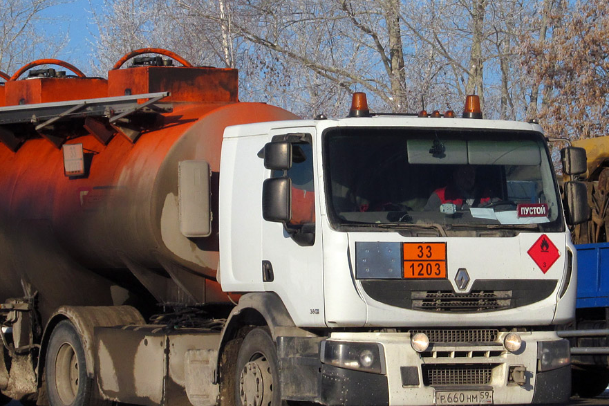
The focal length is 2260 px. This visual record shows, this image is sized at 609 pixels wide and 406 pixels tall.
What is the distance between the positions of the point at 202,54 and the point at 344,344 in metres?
39.9

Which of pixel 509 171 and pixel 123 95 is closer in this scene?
pixel 509 171

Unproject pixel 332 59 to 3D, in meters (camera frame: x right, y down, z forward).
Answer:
(0.62, -3.23, 50.87)

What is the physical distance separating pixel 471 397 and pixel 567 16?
33.3m

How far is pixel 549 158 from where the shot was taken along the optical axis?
58.0 feet

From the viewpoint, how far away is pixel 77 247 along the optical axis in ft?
71.6

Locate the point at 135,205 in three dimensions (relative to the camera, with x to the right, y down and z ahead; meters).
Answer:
(-1.49, 0.02, 19.93)

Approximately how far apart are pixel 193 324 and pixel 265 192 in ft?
10.8

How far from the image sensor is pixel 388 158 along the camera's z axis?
16904 mm

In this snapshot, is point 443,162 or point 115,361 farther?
point 115,361

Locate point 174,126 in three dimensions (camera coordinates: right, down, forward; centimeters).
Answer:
(-117, -69, 2036)

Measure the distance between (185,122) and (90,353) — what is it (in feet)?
7.89

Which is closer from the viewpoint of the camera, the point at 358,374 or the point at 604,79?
the point at 358,374

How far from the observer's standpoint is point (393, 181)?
16742mm

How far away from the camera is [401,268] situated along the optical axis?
1627 centimetres

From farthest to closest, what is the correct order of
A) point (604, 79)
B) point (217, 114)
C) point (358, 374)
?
point (604, 79)
point (217, 114)
point (358, 374)

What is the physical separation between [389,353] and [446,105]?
33840 mm

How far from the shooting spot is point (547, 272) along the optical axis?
17.1 metres

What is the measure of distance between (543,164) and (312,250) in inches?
87.3

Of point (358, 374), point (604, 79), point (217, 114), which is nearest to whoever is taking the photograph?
point (358, 374)

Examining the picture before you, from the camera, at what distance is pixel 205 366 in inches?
734

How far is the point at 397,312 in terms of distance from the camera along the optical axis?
16.3m

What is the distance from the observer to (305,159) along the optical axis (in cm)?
1694
